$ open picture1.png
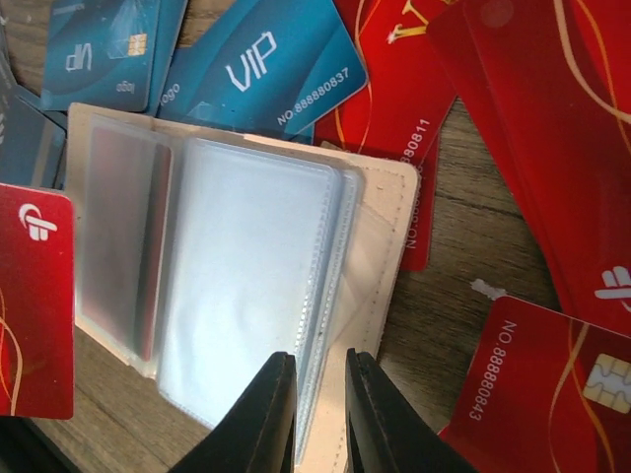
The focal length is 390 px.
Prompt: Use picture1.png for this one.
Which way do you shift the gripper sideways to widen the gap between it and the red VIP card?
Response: right

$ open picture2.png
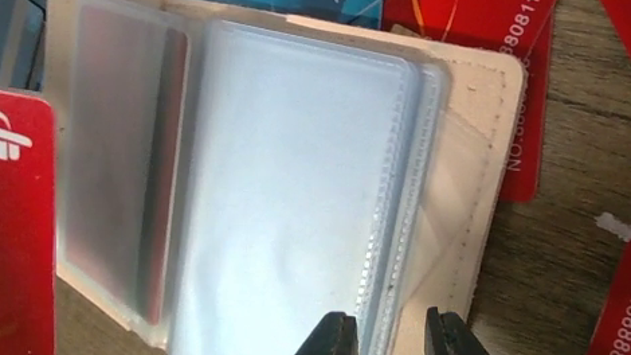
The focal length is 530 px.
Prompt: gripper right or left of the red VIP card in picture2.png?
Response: right

